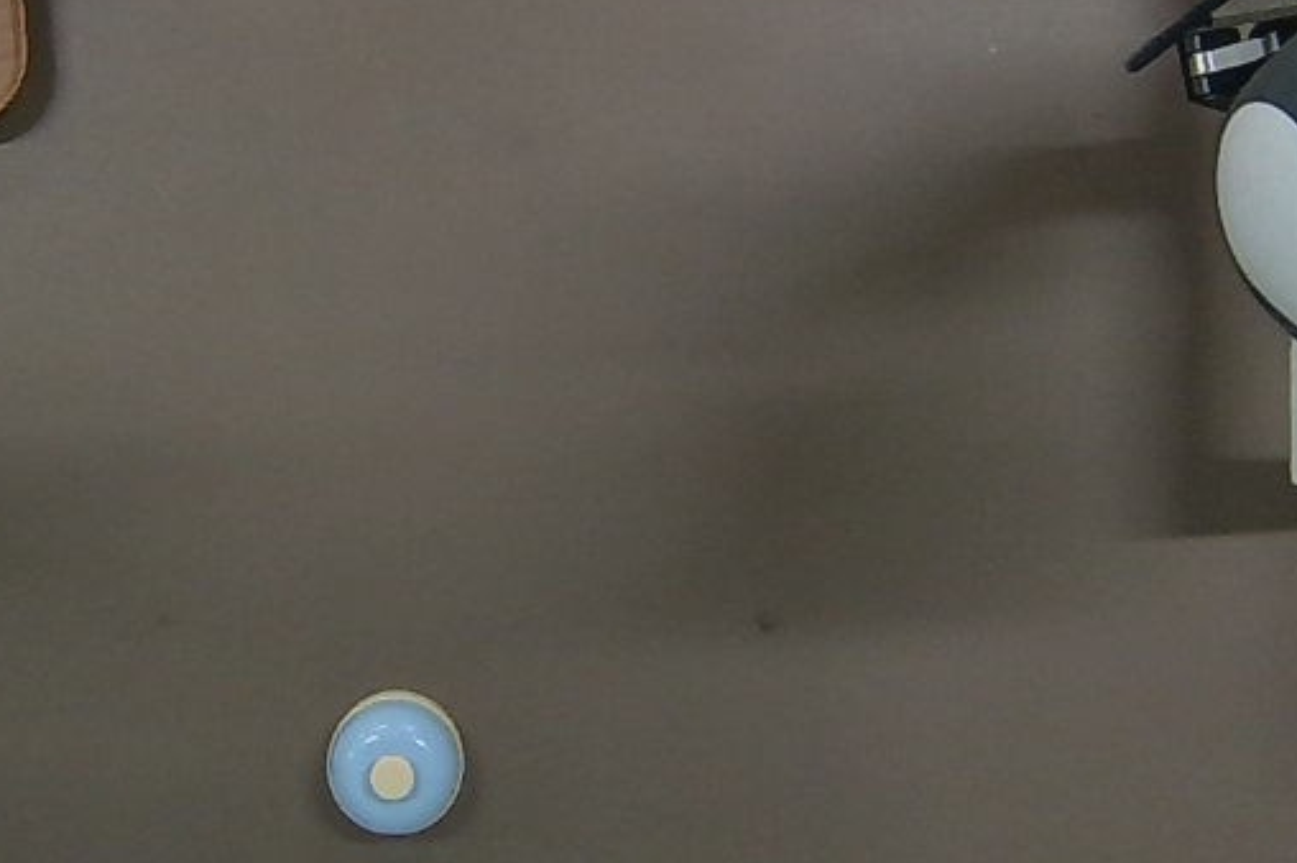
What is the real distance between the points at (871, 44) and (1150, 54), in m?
0.138
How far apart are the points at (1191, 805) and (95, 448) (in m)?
0.554
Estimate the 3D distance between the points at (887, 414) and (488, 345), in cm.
19.6
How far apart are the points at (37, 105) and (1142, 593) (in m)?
0.588
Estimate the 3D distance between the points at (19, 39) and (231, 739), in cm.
35.4
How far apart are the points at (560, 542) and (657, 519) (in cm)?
4.8
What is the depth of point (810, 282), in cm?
84.9
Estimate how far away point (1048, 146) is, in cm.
85.6
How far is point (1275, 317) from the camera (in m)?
0.508
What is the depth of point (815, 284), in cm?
84.9
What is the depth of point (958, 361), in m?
0.847
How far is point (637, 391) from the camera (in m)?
0.846
